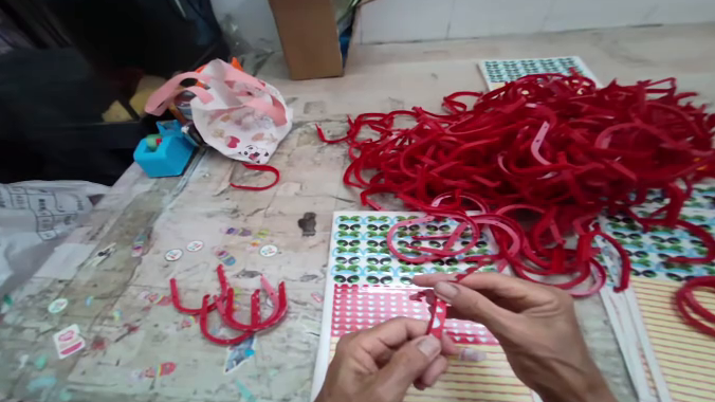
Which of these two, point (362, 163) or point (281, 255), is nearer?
point (281, 255)

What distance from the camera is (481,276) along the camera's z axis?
25.1 centimetres

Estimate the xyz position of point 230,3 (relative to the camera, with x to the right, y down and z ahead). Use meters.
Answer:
(-0.373, -0.754, 0.954)

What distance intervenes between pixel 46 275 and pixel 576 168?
2.457 ft

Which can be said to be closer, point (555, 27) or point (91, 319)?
point (91, 319)

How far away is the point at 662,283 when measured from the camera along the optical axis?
425mm

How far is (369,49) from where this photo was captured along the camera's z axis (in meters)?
1.04

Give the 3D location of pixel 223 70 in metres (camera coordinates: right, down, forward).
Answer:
(-0.244, -0.311, 0.588)

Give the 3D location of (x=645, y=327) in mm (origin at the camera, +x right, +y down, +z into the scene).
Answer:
(304, 181, 385)

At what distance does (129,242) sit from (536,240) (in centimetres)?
59.1

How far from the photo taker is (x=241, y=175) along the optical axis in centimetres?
60.6

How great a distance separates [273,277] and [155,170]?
0.37 meters

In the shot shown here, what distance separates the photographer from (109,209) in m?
0.55

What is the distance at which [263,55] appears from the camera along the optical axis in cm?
106.7

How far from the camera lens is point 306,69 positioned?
855 millimetres

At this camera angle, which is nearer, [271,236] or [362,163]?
[271,236]

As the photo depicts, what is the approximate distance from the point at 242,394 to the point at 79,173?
94.2cm

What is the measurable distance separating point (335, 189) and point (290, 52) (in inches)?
20.92

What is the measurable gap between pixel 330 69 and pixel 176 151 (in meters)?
0.49

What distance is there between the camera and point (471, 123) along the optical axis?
50.8cm

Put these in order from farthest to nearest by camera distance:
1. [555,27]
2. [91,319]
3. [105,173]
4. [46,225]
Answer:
1. [555,27]
2. [105,173]
3. [46,225]
4. [91,319]

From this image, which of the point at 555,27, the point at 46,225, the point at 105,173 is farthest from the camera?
the point at 555,27

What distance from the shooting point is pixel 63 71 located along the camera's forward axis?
0.85 m
